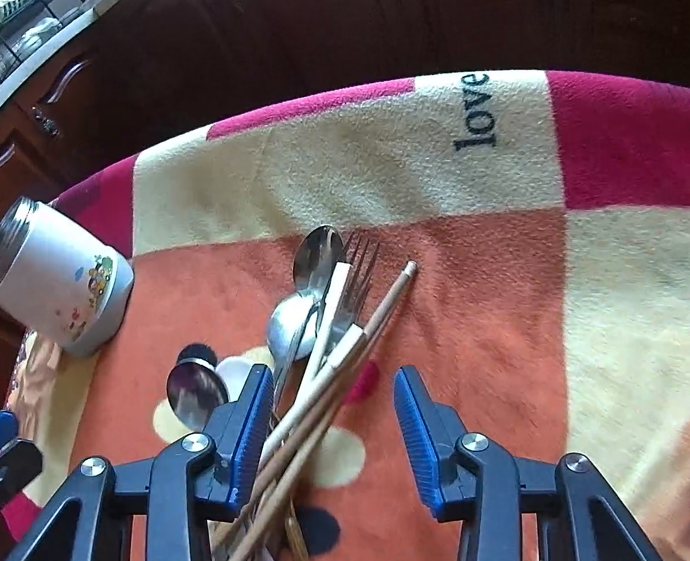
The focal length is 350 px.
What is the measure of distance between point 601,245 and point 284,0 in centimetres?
86.0

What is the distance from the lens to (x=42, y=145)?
0.59m

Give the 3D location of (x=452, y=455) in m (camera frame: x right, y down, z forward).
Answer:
(0.025, 0.041, 0.073)

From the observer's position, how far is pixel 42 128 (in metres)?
0.58

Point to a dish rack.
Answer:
[19,22]

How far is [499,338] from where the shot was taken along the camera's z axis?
0.16 meters

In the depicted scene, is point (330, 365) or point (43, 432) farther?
point (43, 432)

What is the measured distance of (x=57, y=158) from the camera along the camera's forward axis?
2.108 feet

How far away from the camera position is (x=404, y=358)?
17.2 cm

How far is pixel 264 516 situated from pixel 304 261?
5.31 inches

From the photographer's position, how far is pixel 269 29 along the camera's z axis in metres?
0.72

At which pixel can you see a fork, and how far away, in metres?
(353, 280), 0.192 metres

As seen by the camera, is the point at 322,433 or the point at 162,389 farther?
the point at 162,389

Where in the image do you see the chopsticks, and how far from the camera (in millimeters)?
[340,366], 155 millimeters

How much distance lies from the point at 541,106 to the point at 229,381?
0.780 feet

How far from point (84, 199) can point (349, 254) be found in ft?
1.07

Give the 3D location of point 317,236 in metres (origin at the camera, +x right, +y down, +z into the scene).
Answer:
(-0.015, -0.024, 0.195)

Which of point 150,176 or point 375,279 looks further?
point 150,176

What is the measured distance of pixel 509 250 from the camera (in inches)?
6.84

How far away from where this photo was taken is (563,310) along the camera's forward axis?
0.514 feet
